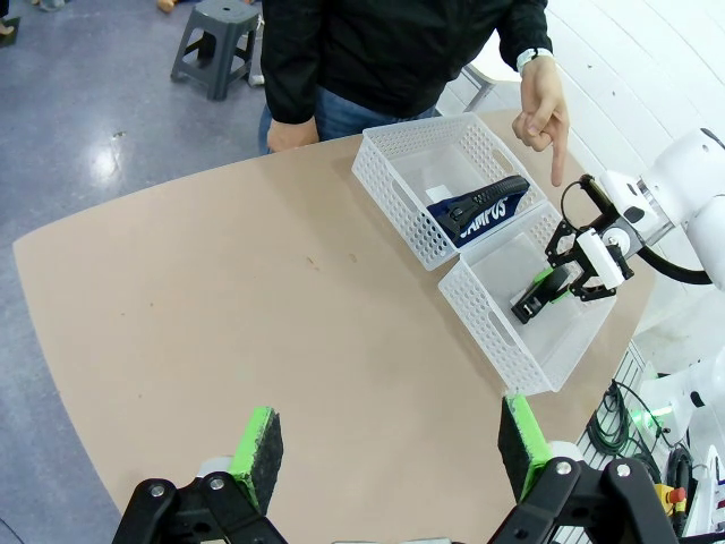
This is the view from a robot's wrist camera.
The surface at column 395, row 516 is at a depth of 381 mm.
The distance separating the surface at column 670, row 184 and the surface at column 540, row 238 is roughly 290 mm.
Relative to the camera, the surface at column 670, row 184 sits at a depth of 407 mm.
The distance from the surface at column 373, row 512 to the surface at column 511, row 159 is 593 mm.
